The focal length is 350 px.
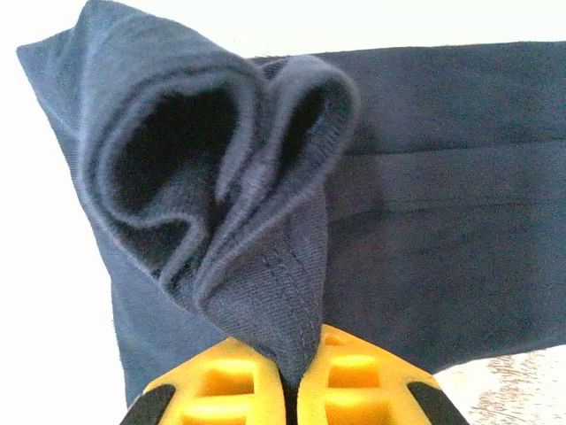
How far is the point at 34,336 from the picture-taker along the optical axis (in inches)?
6.06

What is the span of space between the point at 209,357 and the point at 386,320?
0.12 metres

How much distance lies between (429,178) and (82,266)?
0.16m

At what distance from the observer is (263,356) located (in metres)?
0.07

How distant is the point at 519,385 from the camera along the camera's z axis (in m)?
0.22

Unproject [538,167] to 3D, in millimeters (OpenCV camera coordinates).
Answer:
(125, -22, 169)

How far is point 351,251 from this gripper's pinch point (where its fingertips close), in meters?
0.08

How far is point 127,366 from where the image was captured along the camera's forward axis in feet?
0.52

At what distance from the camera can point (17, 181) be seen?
0.14 m

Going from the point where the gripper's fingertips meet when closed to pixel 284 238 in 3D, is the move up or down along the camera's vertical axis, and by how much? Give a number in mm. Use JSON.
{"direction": "up", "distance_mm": 30}

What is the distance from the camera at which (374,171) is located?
15.7cm

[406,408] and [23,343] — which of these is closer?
[406,408]

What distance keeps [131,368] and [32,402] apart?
49 millimetres

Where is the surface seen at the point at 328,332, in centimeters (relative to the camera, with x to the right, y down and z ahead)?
(1.1, 2.9, 8.5)

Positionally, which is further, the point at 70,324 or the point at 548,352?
the point at 548,352

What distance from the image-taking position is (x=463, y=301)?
6.97 inches

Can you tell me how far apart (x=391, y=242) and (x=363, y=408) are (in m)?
0.11

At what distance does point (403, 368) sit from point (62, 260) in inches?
5.77

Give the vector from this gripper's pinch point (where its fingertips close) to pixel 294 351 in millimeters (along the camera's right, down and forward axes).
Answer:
(1, -7, -23)

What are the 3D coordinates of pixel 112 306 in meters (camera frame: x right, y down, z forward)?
(-0.078, 0.043, 0.154)

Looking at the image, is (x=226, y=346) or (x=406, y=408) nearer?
(x=406, y=408)

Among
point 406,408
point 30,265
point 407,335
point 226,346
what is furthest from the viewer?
point 407,335

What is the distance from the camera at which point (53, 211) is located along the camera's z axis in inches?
5.71

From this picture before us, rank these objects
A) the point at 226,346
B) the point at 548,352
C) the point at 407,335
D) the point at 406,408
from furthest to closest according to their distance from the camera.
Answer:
the point at 548,352, the point at 407,335, the point at 226,346, the point at 406,408

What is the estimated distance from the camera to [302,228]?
7.6 centimetres

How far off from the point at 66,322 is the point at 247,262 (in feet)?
0.43

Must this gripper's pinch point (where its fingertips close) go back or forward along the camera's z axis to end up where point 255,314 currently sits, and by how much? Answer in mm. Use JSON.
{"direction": "back", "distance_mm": 23}
